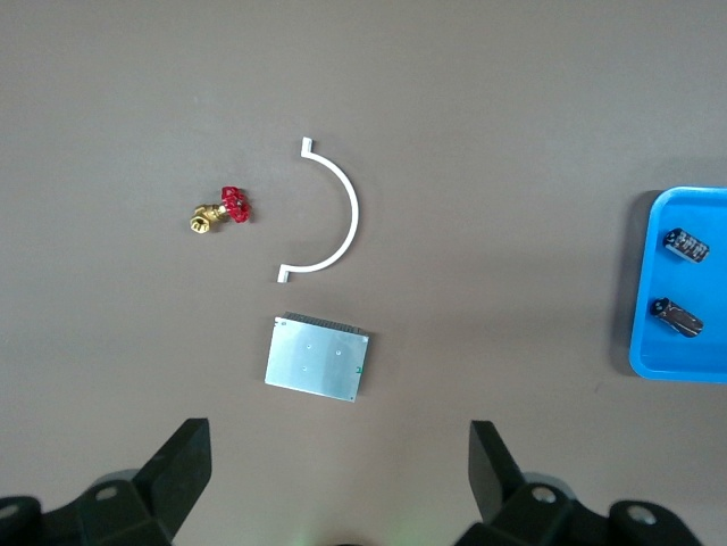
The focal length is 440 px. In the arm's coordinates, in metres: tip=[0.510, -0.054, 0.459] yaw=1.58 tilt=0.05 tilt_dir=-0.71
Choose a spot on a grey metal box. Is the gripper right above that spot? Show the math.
Grey metal box: at (316, 357)
Going straight down, the gripper lands at: (370, 281)
Offset right in the picture ≈ -0.075 m
Offset up in the picture ≈ -0.101 m
Picture right, in the arm's axes = (cos(yaw), sin(yaw)) = (cos(1.58), sin(1.58)) = (-0.009, 1.000)
Picture up, in the arm's axes = (-sin(yaw), cos(yaw)) = (-1.000, -0.009)
Move = offset right · picture right + offset up · picture up = -0.075 · (-0.009, 1.000) + (-0.101) · (-1.000, -0.009) = (0.102, -0.074) m
Goal = tip + move = (0.510, -0.054) + (0.102, -0.074) = (0.612, -0.128) m
Length of the move = √(0.102² + (-0.074)²) = 0.126 m
Lined up (within 0.02 m)? 0.126 ≥ 0.02, so no
